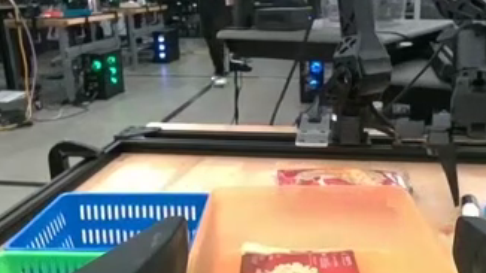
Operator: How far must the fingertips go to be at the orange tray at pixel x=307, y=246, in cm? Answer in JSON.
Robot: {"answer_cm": 37.8}
